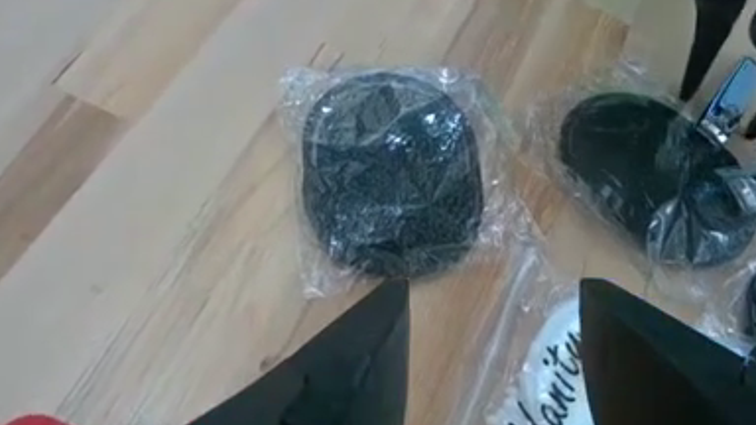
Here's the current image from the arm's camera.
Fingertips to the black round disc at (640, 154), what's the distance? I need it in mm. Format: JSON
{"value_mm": 196}
